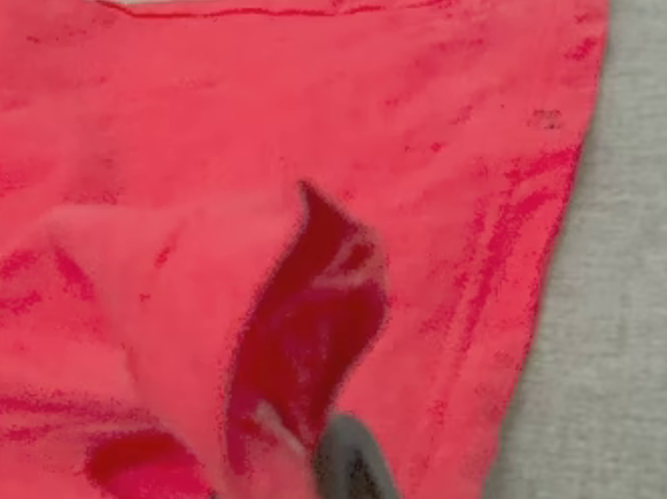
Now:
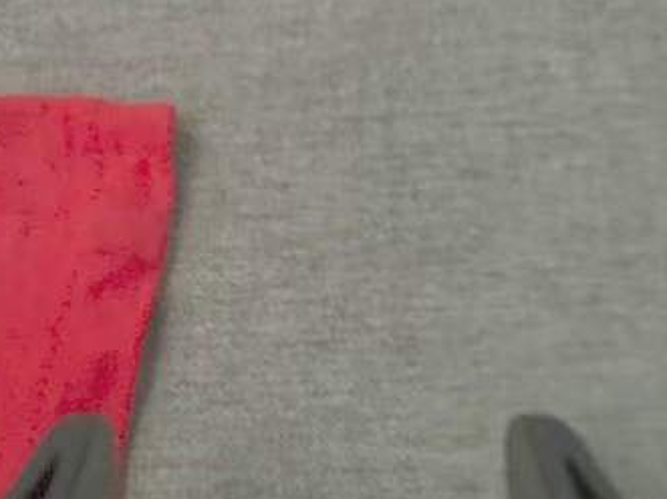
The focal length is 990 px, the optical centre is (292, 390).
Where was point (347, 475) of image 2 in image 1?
out of view
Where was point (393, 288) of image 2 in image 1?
out of view
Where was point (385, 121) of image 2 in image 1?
out of view
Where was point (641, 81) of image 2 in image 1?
out of view
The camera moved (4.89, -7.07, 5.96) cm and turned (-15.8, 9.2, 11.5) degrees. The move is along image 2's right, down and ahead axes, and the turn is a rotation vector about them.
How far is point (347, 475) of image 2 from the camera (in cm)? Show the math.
Match in image 1: out of view, so can't triangulate
Estimated depth ≈ 13.7 cm
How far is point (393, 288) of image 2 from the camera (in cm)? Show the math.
Match in image 1: out of view, so can't triangulate
Estimated depth ≈ 14.5 cm
